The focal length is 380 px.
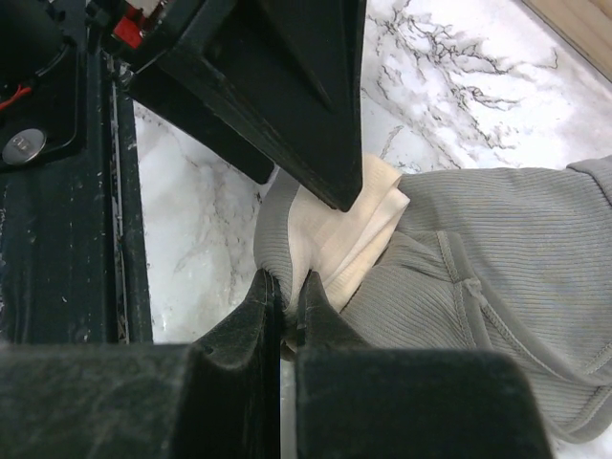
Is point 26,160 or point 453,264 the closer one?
point 453,264

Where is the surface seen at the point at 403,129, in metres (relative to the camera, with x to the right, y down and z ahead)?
(0.052, -0.057, 0.208)

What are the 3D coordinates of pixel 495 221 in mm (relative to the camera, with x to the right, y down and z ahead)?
(78, -5, 156)

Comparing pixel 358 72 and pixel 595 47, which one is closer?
pixel 358 72

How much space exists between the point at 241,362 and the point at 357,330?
8.8cm

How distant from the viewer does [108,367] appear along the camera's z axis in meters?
0.033

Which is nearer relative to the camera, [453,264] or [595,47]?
[453,264]

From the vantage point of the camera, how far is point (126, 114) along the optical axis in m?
0.254

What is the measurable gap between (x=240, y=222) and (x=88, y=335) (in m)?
0.093

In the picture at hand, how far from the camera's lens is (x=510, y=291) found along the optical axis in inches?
5.64

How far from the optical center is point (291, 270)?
12.8 cm

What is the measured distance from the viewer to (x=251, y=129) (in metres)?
0.104

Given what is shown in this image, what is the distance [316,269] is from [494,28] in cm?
20.5

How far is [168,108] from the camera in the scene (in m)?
0.168

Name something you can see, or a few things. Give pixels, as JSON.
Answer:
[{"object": "cream band", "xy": [346, 226]}]

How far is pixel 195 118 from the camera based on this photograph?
0.175m

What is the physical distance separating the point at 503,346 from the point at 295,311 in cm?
7.7

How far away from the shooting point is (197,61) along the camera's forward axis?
8.3 cm
